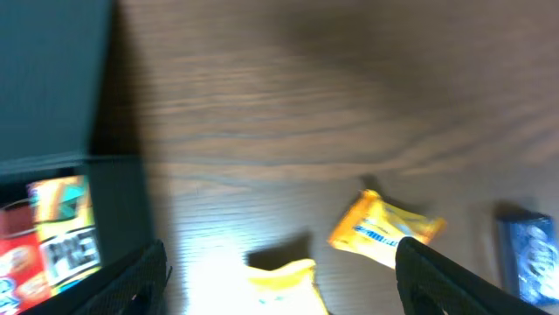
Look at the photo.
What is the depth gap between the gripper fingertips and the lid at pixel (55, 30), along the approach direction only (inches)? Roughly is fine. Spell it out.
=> Seven inches.
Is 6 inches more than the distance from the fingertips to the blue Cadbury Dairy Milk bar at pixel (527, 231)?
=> No.
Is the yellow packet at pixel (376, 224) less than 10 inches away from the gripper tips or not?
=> Yes.
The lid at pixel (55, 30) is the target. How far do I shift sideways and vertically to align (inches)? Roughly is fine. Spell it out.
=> Left by seven inches, up by three inches.
